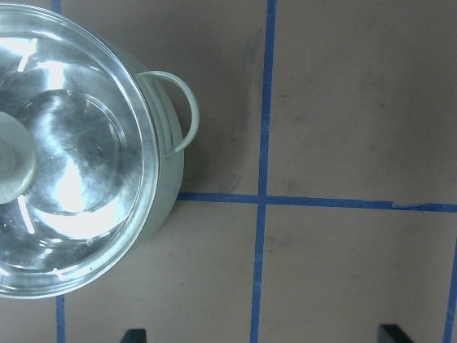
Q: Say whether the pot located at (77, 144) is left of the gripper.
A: yes
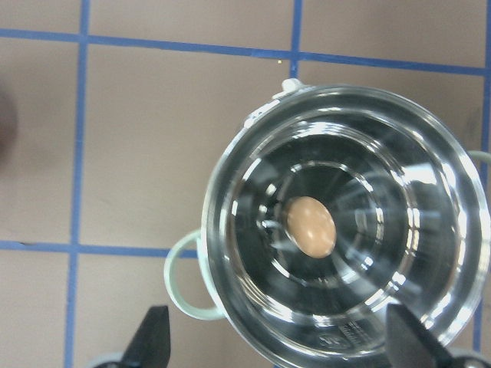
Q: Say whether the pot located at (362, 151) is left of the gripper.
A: no
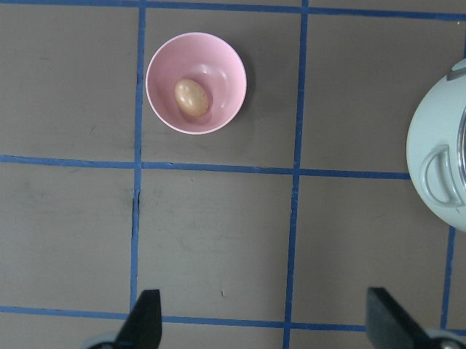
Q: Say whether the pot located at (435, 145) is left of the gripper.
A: no
